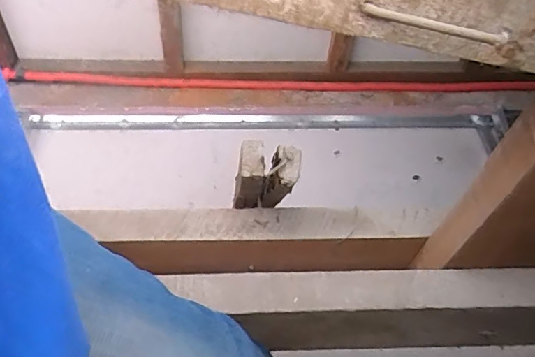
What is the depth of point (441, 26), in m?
0.260
